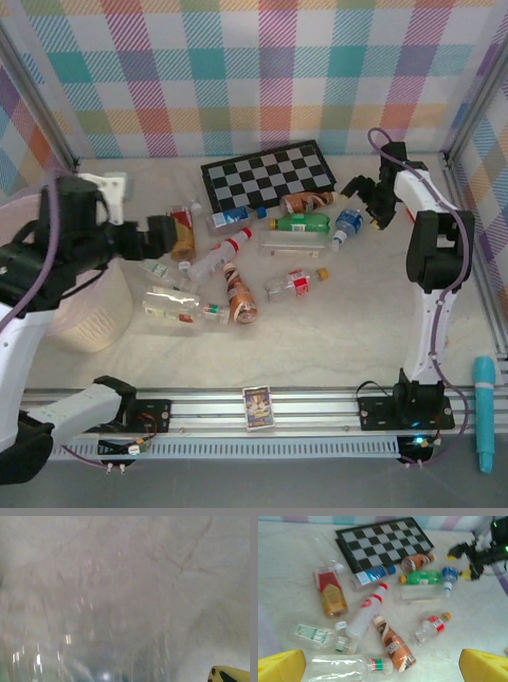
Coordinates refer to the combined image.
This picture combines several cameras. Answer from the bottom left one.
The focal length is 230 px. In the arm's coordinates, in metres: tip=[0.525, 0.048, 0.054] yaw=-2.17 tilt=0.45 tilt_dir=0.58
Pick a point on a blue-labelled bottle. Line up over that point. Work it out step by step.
Blue-labelled bottle: pixel (89, 650)
Spot straight below the gripper: (121, 641)
Offset right in the picture ≈ -0.018 m
Offset up in the picture ≈ -0.009 m
Picture right, in the arm's axes = (cos(yaw), sin(yaw)) = (cos(-2.17), sin(-2.17)) = (-0.564, -0.826)
Picture up, in the arm's axes = (-sin(yaw), cos(yaw)) = (0.826, -0.564)
Move = offset right * picture right + offset up * picture up = -0.018 * (-0.564, -0.826) + (-0.009) * (0.826, -0.564) = (0.003, 0.020) m
New position = tip + move = (0.525, 0.048) + (0.003, 0.020) = (0.528, 0.068) m
Distance to move = sqrt(0.003^2 + 0.020^2) = 0.02022 m
Already lined up (within 0.02 m)? 0.02022 >= 0.02, so no
